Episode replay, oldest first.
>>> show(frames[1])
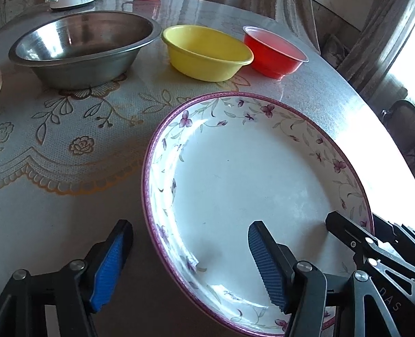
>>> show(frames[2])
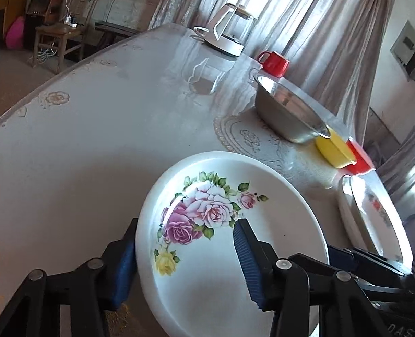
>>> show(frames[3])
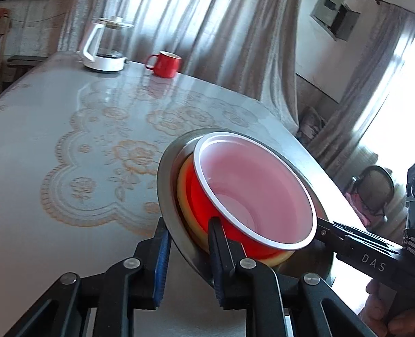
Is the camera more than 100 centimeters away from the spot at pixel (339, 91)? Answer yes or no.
Yes.

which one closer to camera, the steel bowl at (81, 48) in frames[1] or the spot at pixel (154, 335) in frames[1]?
The spot at pixel (154, 335) in frames[1].

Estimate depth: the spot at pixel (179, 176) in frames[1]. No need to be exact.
Approximately 14 centimeters.

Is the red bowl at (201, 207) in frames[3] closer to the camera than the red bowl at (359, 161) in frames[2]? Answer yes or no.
Yes.

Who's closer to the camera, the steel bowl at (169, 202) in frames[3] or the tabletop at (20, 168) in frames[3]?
The steel bowl.

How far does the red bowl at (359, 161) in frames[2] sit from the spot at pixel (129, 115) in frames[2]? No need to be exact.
Approximately 48 centimeters.

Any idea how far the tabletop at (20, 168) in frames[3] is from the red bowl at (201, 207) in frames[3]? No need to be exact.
Approximately 26 centimeters.

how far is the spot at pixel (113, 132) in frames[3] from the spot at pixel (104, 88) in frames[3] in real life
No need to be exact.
Approximately 21 centimeters.

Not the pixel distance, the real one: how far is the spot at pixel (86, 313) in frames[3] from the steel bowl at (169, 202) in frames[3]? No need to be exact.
Approximately 8 centimeters.

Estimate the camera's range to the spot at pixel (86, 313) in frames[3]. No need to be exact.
Approximately 6 centimeters.

